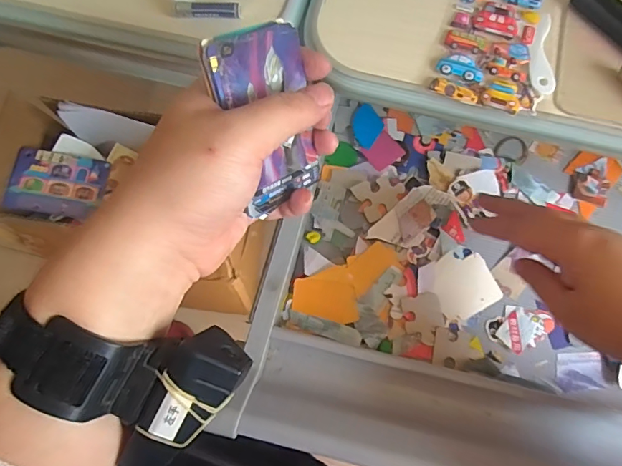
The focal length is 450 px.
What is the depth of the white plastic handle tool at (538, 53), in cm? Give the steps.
Edge pixels: (542, 14), (547, 97)
True size parallel to the image plane ~ 5.4 cm
Size in the image = sqrt((547 - 542)**2 + (97 - 14)**2) = 83 px
Distance = focal length * true size / size in the image = 450 * 5.4 / 83 = 29.3 cm
